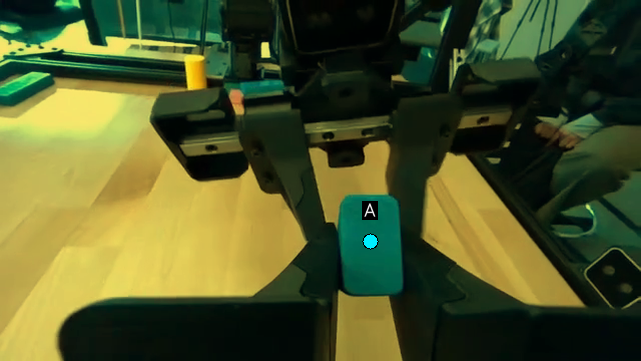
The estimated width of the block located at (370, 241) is 16mm.
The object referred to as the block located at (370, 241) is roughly 25mm long.
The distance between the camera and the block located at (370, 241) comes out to 82mm.
